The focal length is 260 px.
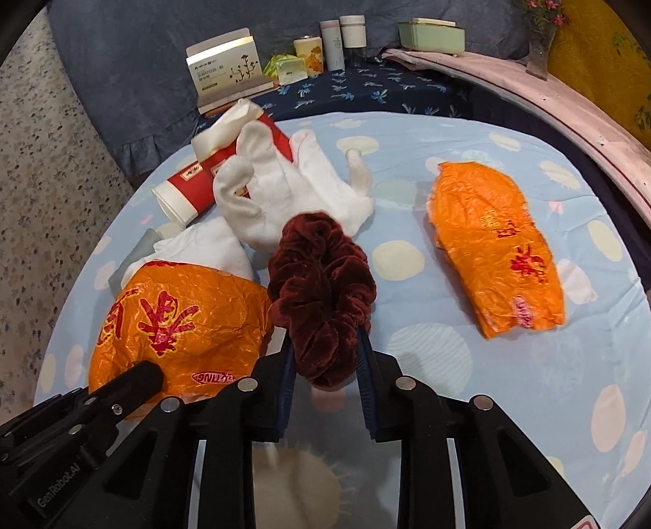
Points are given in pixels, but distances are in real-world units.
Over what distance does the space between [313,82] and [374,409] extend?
745 millimetres

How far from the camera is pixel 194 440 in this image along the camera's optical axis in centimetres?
6.1

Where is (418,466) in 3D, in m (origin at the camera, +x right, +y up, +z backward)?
(0.022, -0.047, -0.044)

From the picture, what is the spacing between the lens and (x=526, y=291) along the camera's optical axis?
0.347 ft

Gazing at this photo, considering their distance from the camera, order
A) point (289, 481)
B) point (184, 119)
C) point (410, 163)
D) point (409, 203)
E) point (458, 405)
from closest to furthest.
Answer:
point (458, 405) → point (289, 481) → point (409, 203) → point (410, 163) → point (184, 119)

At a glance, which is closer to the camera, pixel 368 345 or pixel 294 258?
pixel 368 345

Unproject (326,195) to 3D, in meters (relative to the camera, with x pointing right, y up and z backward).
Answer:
(0.001, 0.045, -0.165)

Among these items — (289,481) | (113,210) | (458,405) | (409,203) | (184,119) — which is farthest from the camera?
(184,119)

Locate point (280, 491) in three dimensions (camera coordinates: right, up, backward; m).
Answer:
(-0.023, -0.113, -0.091)

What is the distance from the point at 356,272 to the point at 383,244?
5.5 centimetres

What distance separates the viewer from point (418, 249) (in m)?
0.167

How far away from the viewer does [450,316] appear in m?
0.135

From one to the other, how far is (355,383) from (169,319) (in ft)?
0.330

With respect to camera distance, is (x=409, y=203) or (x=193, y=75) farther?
(x=193, y=75)

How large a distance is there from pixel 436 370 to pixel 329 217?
10.1 centimetres

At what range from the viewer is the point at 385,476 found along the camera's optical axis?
0.296 feet

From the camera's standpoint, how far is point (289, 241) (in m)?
0.126

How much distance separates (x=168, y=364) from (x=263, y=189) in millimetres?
109

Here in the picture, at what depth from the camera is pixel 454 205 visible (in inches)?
6.07

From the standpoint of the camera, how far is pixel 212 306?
0.123 metres

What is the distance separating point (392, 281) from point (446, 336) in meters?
0.047

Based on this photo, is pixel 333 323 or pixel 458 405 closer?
pixel 458 405

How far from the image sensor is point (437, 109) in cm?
53.8
